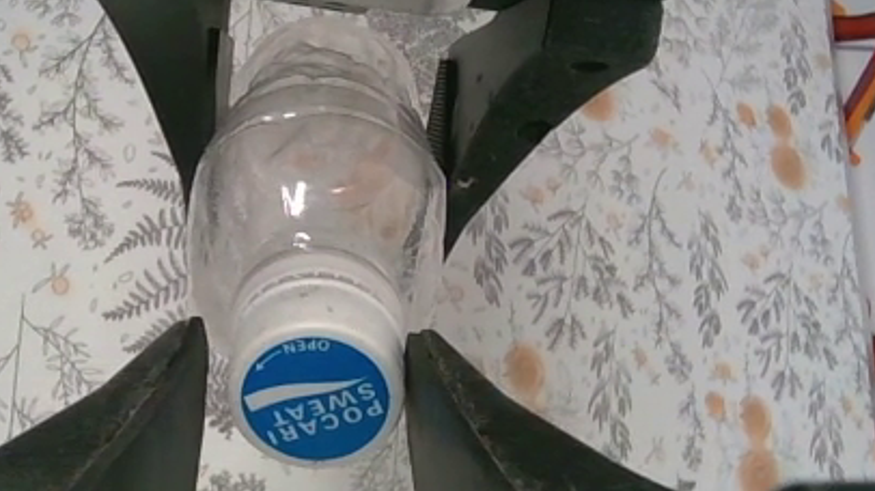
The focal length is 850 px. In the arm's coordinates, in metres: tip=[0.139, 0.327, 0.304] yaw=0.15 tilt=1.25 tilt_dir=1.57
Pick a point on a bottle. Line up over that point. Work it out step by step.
Bottle: pixel (315, 209)
Going straight down, the gripper lands at: (302, 346)
Gap right in the image ≈ 0.002 m
Gap up in the image ≈ 0.026 m
Image right, in the arm's axes = (cos(yaw), sin(yaw)) = (cos(0.15), sin(0.15)) = (0.989, 0.149)
Image up, in the arm's axes = (-sin(yaw), cos(yaw)) = (-0.149, 0.989)
Move = gap right * image right + gap up * image up = 0.002 * (0.989, 0.149) + 0.026 * (-0.149, 0.989) = (-0.002, 0.026) m
New position = tip + move = (0.139, 0.327) + (-0.002, 0.026) = (0.137, 0.353) m
Distance to move = sqrt((-0.002)^2 + 0.026^2) = 0.026 m
Lined up to begin with (within 0.02 m)? 0.026 >= 0.02, so no
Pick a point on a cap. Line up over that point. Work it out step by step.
Cap: pixel (315, 386)
Going straight down, the gripper lands at: (302, 346)
Gap right in the image ≈ -0.002 m
Gap up in the image ≈ -0.009 m
Image right, in the arm's axes = (cos(yaw), sin(yaw)) = (cos(0.15), sin(0.15)) = (0.989, 0.149)
Image up, in the arm's axes = (-sin(yaw), cos(yaw)) = (-0.149, 0.989)
Move = gap right * image right + gap up * image up = -0.002 * (0.989, 0.149) + (-0.009) * (-0.149, 0.989) = (-0.001, -0.009) m
New position = tip + move = (0.139, 0.327) + (-0.001, -0.009) = (0.138, 0.318) m
Distance to move = sqrt((-0.001)^2 + (-0.009)^2) = 0.009 m
Lined up to begin with (within 0.02 m)? 0.009 < 0.02, so yes
